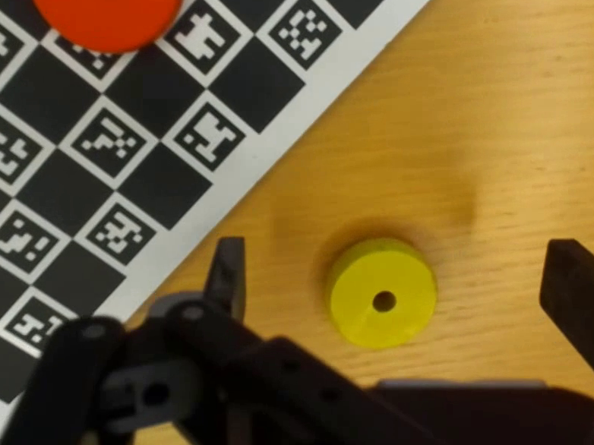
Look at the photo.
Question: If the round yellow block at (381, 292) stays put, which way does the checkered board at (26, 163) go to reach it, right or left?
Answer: Right.

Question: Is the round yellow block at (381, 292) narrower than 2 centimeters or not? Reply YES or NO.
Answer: NO.

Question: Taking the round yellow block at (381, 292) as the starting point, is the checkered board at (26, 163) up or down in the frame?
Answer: Up.

